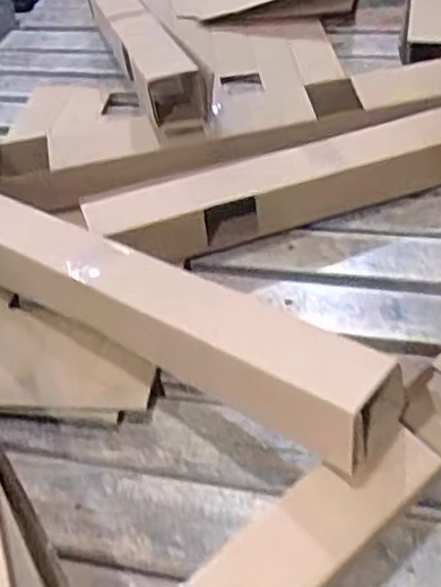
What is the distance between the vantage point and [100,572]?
0.69 m

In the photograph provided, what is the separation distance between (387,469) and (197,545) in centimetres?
20.5

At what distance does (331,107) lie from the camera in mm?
1035

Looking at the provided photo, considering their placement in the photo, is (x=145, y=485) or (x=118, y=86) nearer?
(x=145, y=485)

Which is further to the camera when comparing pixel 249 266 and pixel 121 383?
pixel 249 266

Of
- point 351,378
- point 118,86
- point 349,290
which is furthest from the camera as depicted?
point 118,86

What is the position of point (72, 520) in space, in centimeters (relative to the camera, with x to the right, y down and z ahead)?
(-15.1, 23.2, 73.5)

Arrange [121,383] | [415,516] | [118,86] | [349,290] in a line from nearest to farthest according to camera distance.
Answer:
1. [415,516]
2. [121,383]
3. [349,290]
4. [118,86]

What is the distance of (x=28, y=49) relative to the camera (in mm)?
1420

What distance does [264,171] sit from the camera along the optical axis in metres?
0.95

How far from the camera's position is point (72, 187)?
3.351 ft

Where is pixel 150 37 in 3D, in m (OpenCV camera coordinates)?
(-0.107, -0.394, 1.061)

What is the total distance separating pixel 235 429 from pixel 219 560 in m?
0.20

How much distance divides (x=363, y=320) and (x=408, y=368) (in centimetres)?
8.9

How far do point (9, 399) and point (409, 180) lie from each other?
605 millimetres

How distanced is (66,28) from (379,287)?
3.178ft

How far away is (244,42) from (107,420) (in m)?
0.85

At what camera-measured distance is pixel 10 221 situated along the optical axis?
88.3 cm

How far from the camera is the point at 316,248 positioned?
3.162 feet

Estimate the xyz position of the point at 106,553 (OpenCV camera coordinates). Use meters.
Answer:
(-0.111, 0.255, 0.707)

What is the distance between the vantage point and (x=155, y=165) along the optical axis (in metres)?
1.00

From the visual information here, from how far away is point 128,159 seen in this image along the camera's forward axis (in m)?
1.00

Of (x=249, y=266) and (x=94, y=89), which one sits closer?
(x=249, y=266)
